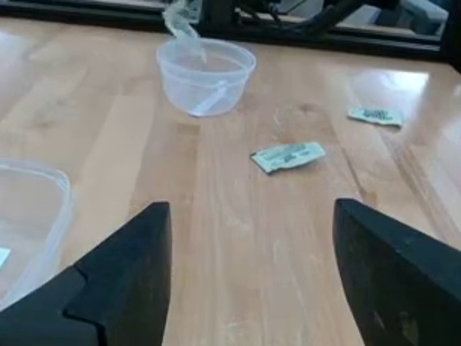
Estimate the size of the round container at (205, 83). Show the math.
True span ≈ 8.9 cm
Opposite edges: (162, 77), (247, 77)
Span in pixels = 247 - 162 = 85 px
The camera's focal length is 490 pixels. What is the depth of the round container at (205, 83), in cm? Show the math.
Distance = focal length · true span / span in pixels = 490 · 8.9 / 85 = 51.3 cm
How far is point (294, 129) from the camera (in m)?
0.506
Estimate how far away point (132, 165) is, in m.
0.421
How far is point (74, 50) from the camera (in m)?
0.647
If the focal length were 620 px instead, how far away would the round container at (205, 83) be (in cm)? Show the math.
Distance = focal length · true span / span in pixels = 620 · 8.9 / 85 = 64.9 cm
